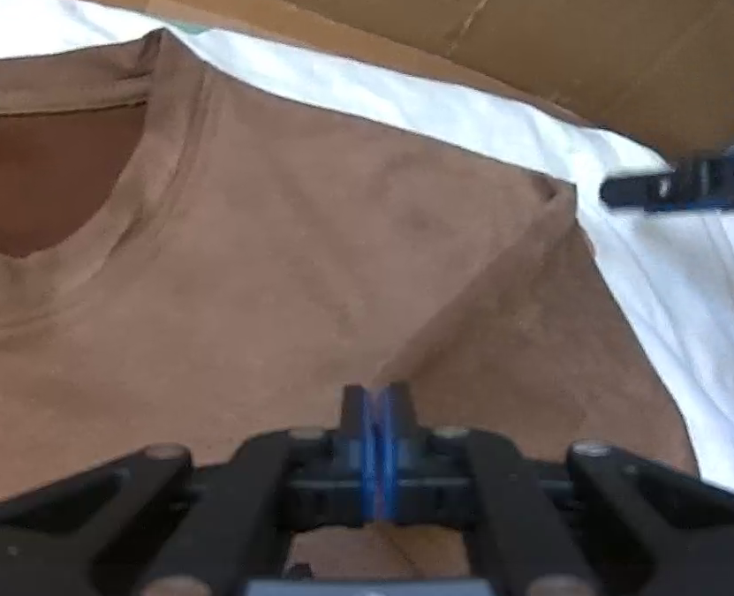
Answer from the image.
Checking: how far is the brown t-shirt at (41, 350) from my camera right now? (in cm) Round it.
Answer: Around 16 cm
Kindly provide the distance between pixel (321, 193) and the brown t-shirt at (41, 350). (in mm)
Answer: Around 113 mm
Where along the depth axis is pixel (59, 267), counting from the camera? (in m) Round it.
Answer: Around 0.18 m
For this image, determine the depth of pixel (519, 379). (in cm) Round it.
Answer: Around 23 cm
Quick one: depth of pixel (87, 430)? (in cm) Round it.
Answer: Around 16 cm
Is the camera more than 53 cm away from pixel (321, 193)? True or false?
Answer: False
